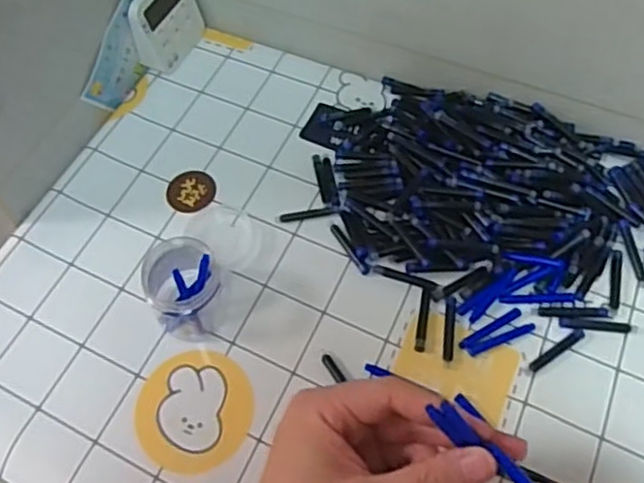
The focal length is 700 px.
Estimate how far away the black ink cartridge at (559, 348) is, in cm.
47.1
